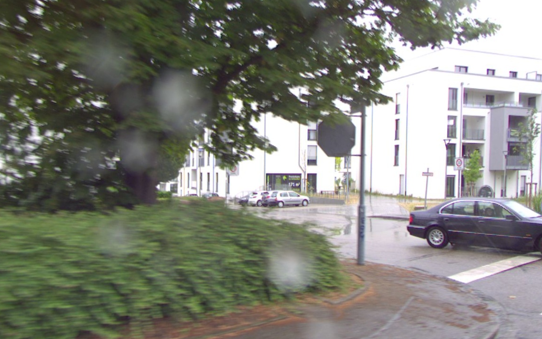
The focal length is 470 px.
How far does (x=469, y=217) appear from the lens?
13.0m

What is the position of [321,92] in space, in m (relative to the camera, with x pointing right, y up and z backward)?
(0.67, 1.01, -6.56)

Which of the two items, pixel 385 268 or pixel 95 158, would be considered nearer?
pixel 95 158

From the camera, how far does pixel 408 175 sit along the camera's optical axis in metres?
54.3

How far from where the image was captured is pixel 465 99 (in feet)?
175

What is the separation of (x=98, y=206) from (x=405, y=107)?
50.6 metres

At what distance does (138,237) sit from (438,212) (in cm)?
1107

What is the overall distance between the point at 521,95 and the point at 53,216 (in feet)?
195

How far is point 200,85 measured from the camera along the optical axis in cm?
703

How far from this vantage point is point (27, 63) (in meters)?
4.83

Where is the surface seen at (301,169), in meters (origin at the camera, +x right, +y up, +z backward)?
(3.64, -0.04, -56.99)

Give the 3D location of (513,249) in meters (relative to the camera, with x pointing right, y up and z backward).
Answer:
(6.46, -2.06, -13.04)

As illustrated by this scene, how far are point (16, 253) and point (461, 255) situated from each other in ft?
33.8

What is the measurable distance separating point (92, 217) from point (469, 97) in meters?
55.4

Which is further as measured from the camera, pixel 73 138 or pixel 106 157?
pixel 106 157

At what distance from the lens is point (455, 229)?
43.2ft

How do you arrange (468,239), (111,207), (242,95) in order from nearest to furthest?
1. (111,207)
2. (242,95)
3. (468,239)

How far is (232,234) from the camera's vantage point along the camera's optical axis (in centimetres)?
534

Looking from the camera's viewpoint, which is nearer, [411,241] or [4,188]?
[4,188]

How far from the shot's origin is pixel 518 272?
9.30m

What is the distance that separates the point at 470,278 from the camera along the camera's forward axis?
339 inches

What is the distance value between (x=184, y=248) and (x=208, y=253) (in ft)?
1.21

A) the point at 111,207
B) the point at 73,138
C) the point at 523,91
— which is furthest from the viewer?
the point at 523,91
